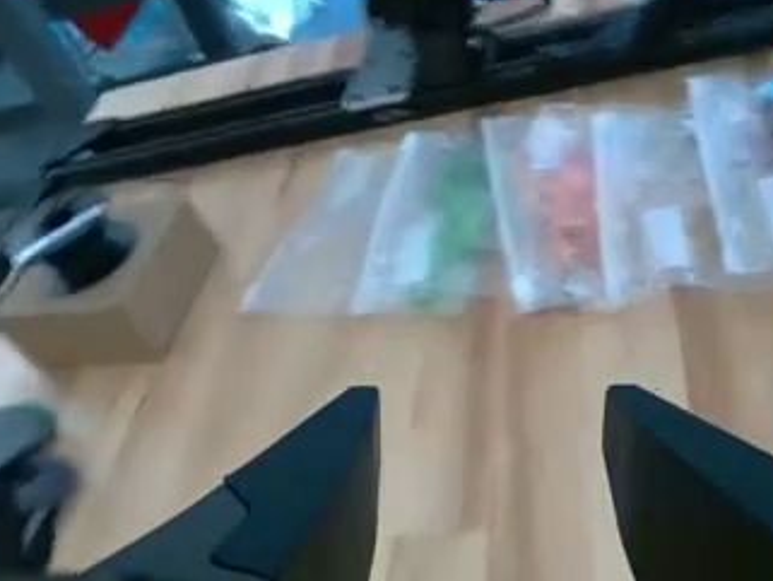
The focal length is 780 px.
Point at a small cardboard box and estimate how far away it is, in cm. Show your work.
Location: (104, 324)
Edge pixels: (37, 360), (201, 223)
Span in the image = √((201 - 37)² + (360 - 223)²) = 214 px
Physical span ≈ 13.7 cm
Distance = focal length × physical span / span in the image = 780 × 13.7 / 214 = 49.9 cm
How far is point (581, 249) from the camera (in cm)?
41.6
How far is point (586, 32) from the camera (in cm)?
58.0
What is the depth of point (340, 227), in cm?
52.4
